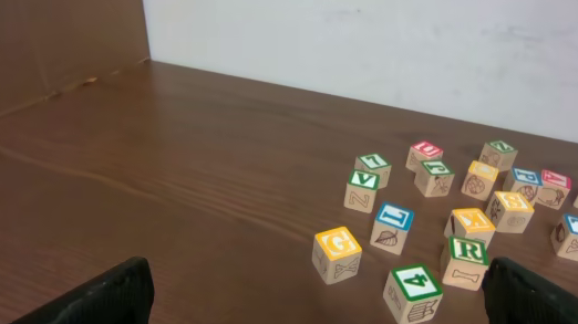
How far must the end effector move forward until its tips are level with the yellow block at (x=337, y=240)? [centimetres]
16
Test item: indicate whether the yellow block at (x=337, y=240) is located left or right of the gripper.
right
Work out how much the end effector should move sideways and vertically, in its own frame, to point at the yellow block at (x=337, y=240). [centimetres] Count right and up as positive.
[2, -12]
